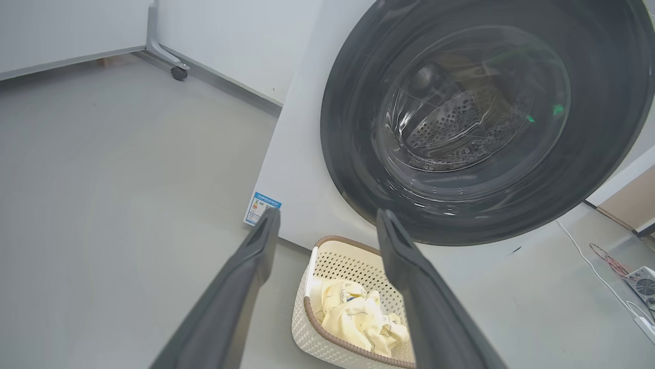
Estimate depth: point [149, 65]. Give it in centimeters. 107.8
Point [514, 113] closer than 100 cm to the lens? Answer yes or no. Yes
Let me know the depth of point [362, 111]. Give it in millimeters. 420
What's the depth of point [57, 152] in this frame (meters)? 0.588
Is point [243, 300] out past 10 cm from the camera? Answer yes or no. No
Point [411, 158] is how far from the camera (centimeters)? 51.2
